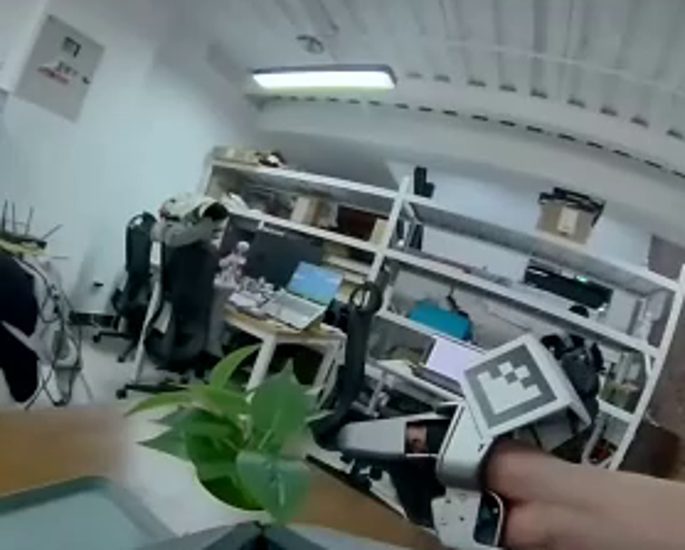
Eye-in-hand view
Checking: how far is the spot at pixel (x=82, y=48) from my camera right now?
~206.9 cm.
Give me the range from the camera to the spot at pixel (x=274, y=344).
~187.1 cm.
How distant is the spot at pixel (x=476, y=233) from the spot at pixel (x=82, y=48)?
~321.5 cm.
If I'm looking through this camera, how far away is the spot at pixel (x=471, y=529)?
~21.9 cm.
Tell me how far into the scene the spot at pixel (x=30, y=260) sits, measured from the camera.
~109.9 cm.
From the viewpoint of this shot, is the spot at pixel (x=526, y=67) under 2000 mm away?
No.
